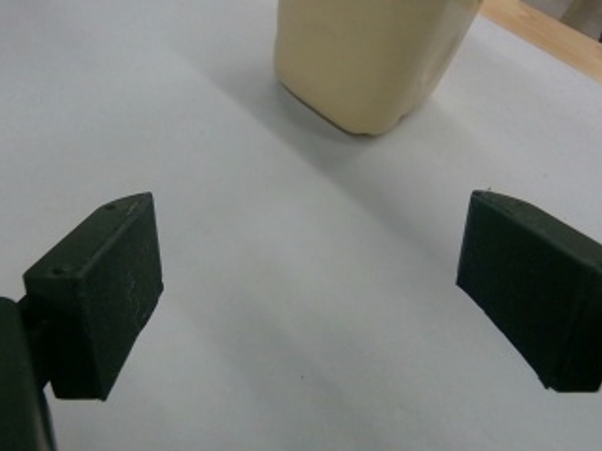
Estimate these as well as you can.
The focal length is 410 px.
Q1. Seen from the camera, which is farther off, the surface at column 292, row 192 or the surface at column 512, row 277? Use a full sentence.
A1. Of the surface at column 292, row 192 and the surface at column 512, row 277, the more distant from the viewpoint is the surface at column 292, row 192.

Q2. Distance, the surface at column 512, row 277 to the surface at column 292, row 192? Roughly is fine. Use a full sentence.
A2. The estimated distance from the surface at column 292, row 192 to the surface at column 512, row 277 is 13 cm.

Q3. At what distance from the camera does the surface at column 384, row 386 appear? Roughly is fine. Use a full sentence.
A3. Seen from the camera, the surface at column 384, row 386 lies at a depth of 17 cm.

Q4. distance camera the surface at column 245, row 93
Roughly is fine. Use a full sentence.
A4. In camera coordinates, the surface at column 245, row 93 has a depth of 24 cm.

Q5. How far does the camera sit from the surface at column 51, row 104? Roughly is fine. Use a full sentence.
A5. The depth of the surface at column 51, row 104 is 22 cm.

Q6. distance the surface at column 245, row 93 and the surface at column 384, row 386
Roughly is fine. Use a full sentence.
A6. The distance from the surface at column 245, row 93 to the surface at column 384, row 386 is 18 cm.

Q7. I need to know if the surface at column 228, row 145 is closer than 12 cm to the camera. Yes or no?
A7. no

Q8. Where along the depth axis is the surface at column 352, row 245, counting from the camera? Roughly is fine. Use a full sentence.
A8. The depth of the surface at column 352, row 245 is 20 cm.

